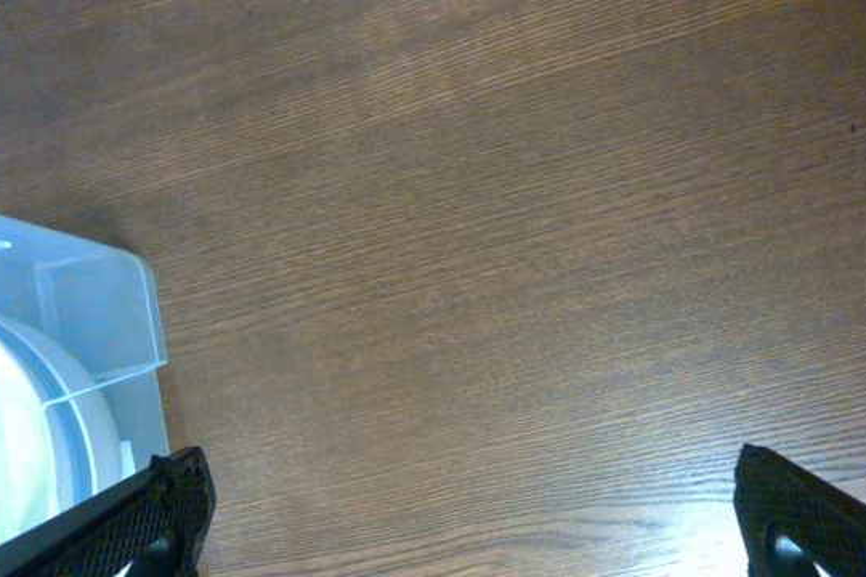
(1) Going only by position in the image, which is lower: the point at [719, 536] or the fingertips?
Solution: The point at [719, 536] is lower in the image.
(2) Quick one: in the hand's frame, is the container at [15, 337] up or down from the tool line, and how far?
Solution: Go 68 mm down.
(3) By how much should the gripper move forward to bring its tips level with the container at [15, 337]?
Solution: 166 mm in the pointing direction.
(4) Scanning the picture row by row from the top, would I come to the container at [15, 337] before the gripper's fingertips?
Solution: Yes.
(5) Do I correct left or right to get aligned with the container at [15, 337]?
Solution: For the container at [15, 337], it's left.
